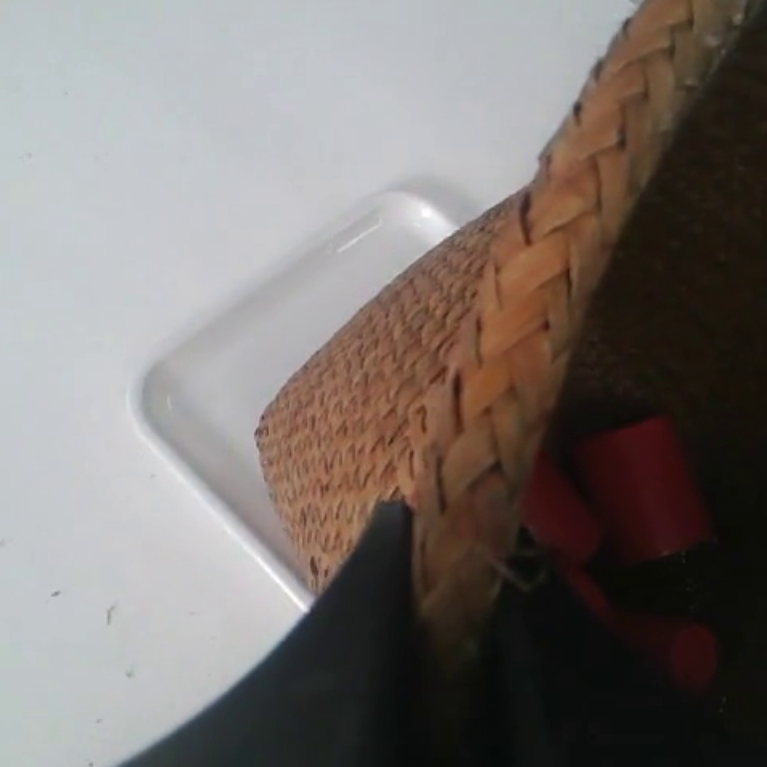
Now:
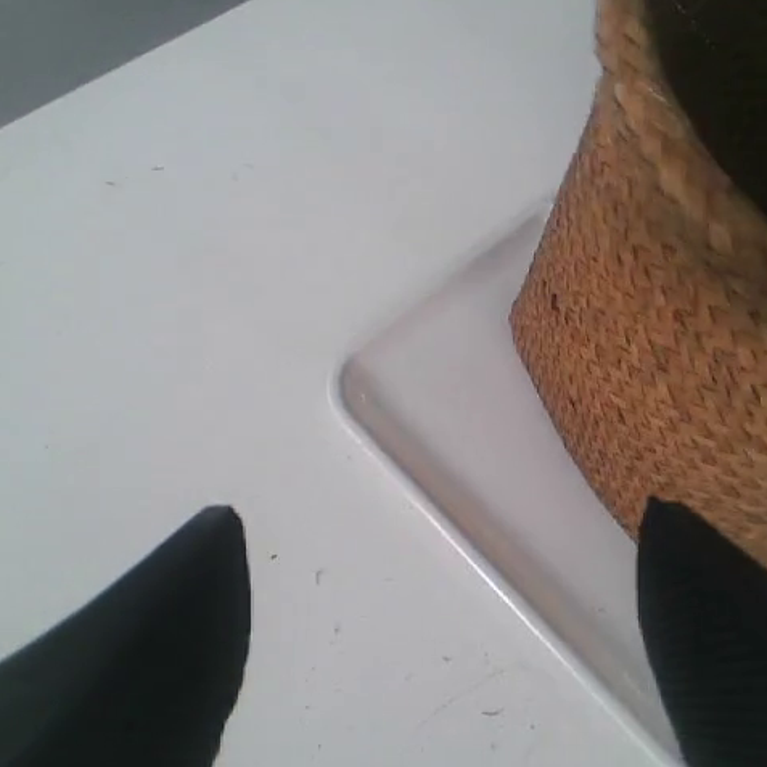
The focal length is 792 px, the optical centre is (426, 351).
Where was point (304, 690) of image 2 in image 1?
[88, 741]
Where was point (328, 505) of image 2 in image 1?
[125, 529]
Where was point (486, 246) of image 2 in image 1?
[315, 243]
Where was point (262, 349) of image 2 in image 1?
[53, 354]
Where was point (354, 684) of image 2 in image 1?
[148, 730]
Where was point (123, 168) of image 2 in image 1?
out of view
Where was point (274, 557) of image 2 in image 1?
[57, 591]
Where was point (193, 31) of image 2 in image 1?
out of view
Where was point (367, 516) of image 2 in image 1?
[171, 540]
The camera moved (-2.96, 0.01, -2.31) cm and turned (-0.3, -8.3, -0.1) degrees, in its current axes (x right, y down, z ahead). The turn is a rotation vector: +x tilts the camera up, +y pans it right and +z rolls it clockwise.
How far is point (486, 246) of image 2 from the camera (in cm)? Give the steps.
Match in image 1: (315, 243)
Lens distortion: small
With the camera's turn undone = (315, 243) rotated by (0.3, 8.3, 0.1) degrees = (431, 240)
Shift in x = 431 − 486 = -55 px
Pixels from centre = 431 − 426 = 5 px
Depth = (focal length × move right − pixels from centre × move ahead) / shift = (792 × (-2.96) − 5 × (-2.31)) / (-55) = (-2344.32 − (-11.55)) / (-55) = -2332.77 / (-55) = 42.4 cm
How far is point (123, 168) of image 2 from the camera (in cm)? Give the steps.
Match in image 1: out of view, so can't triangulate
Estimated depth ≈ 42.9 cm
